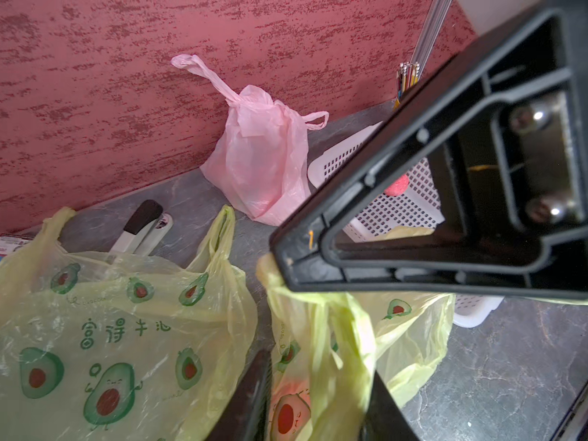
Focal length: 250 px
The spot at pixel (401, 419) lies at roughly 0.061 m from the camera.
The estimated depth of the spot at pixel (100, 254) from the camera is 0.405 m.
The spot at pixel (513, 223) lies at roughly 0.060 m from the camera.
